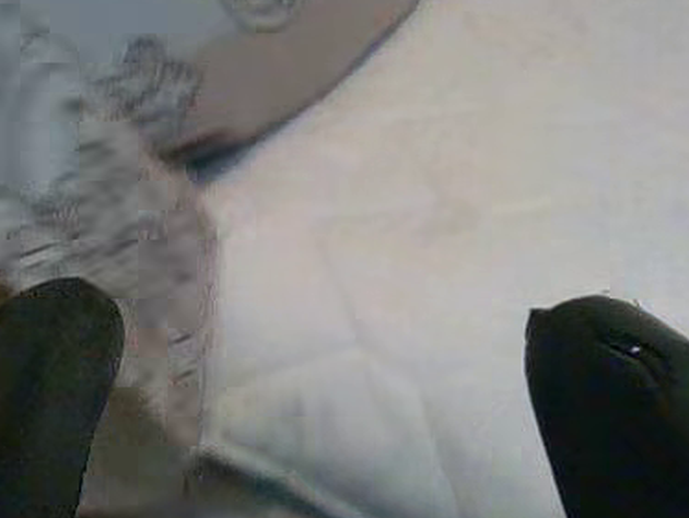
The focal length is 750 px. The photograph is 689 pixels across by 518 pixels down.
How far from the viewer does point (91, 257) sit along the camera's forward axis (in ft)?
0.823

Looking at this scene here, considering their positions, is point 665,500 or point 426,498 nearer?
point 665,500

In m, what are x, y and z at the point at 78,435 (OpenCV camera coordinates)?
(-0.031, 0.020, 0.083)

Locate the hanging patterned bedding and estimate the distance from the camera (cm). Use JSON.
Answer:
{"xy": [34, 105], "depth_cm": 24.3}

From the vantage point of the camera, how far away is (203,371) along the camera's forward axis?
300mm

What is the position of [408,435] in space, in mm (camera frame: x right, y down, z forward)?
(28, 81, 344)

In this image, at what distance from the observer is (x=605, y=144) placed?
0.521 m

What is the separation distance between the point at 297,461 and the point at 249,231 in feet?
0.438

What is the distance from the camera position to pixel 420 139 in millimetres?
508

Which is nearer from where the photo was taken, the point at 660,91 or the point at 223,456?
the point at 223,456

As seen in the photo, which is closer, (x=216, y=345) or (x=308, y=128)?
(x=216, y=345)

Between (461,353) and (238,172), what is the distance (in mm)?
182

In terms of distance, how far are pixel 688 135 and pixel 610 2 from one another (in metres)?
0.251

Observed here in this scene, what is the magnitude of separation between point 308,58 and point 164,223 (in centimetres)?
22.9

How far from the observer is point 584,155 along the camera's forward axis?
20.00 inches

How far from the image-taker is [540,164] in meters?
0.494

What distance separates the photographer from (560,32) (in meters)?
0.666

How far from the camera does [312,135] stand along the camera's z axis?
50.2cm
